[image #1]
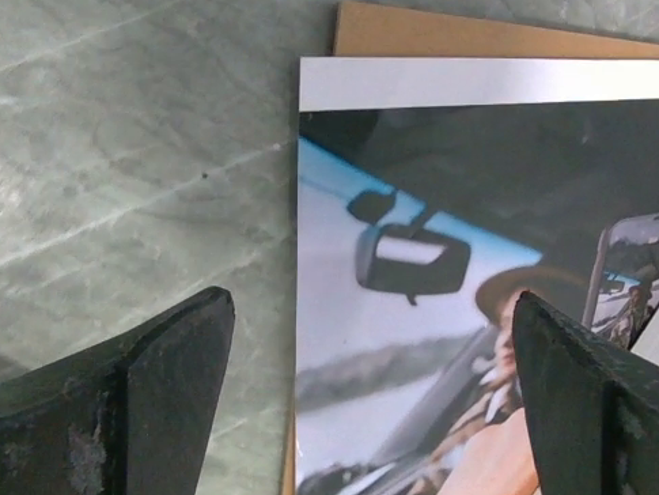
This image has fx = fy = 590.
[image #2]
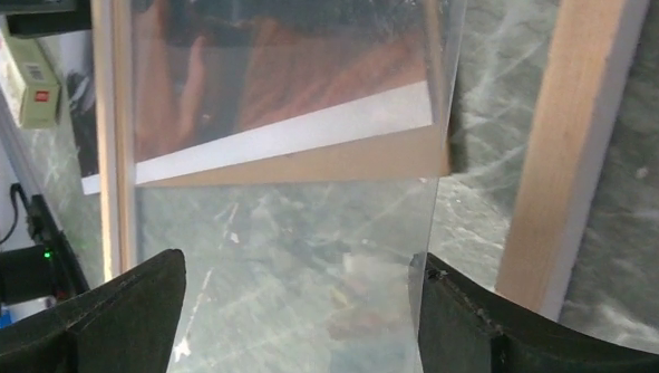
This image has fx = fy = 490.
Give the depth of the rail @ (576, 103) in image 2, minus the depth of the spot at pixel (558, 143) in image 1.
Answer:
-10.2 cm
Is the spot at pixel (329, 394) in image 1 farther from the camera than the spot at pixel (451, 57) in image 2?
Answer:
yes
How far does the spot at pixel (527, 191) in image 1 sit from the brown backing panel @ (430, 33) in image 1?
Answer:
8.3 cm
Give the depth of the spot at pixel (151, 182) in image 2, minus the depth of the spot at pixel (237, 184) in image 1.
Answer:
16.1 cm
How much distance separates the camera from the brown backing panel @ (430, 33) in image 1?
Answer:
19.5 cm
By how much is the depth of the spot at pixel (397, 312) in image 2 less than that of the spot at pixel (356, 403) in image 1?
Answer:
5.3 cm
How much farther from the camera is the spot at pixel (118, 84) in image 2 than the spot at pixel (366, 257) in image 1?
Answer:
13.2 cm
